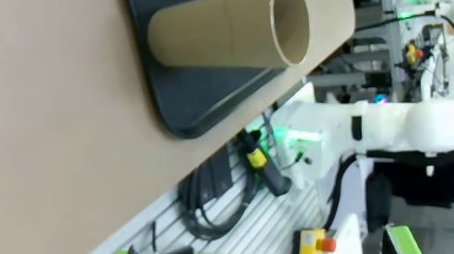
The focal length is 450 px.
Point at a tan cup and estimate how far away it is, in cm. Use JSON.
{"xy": [255, 25], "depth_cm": 39.3}
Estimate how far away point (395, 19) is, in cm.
219.4
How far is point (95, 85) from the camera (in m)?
0.42
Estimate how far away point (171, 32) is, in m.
0.45
